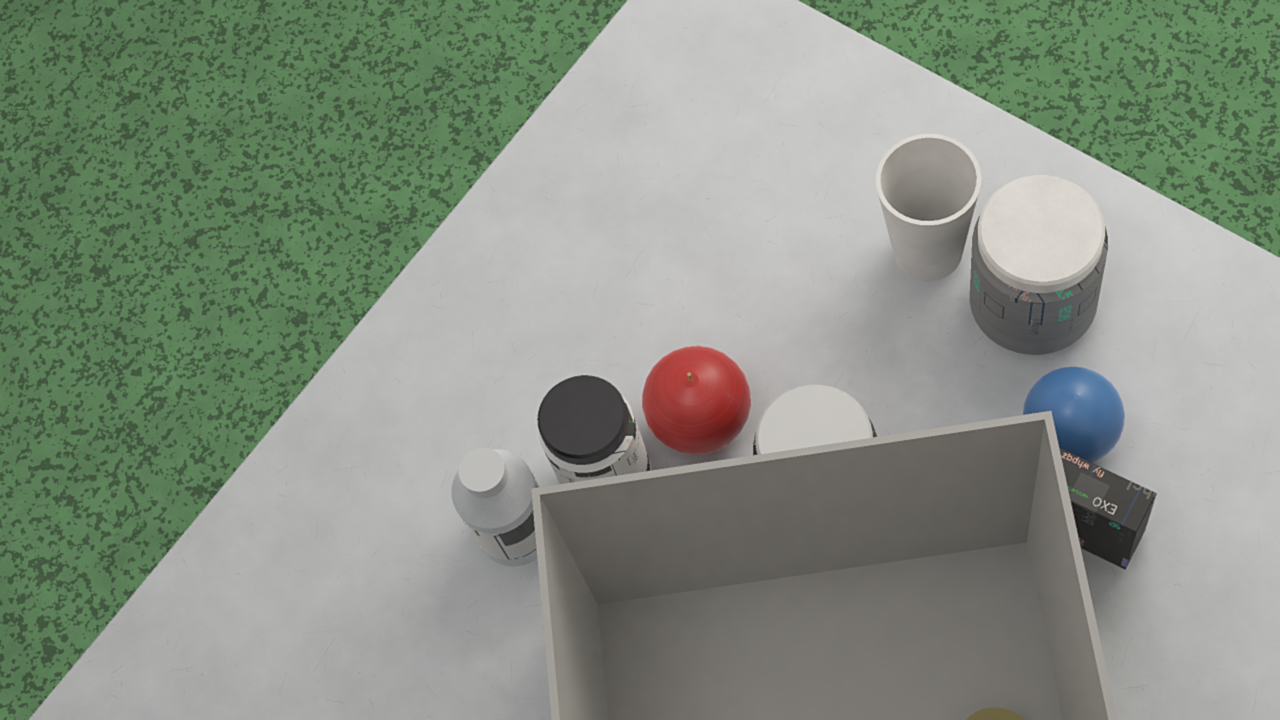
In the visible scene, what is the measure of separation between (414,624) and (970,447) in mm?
424

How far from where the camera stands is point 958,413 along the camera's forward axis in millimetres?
1337

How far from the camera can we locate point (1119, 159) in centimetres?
207.5

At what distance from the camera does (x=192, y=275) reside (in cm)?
217.2

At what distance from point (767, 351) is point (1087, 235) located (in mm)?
244

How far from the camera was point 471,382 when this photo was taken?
1.397 metres

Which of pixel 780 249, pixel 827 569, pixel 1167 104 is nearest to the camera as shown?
pixel 827 569

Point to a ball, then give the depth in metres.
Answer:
[1080,410], 1.256 metres

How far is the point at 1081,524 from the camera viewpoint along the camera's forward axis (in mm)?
1247

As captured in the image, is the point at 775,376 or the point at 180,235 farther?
the point at 180,235

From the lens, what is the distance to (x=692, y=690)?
127.9 centimetres

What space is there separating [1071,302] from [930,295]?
12.9 centimetres

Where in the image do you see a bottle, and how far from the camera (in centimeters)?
[497,504], 125.3 centimeters

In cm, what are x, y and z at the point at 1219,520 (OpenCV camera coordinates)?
(38.4, 10.6, 128.1)

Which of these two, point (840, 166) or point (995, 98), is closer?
point (840, 166)

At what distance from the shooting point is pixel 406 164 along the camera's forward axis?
7.197 ft

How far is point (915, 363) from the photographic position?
1.356 meters

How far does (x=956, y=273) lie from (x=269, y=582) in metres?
0.532

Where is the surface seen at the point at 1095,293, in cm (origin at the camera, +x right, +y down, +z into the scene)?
(30.5, -4.5, 129.5)
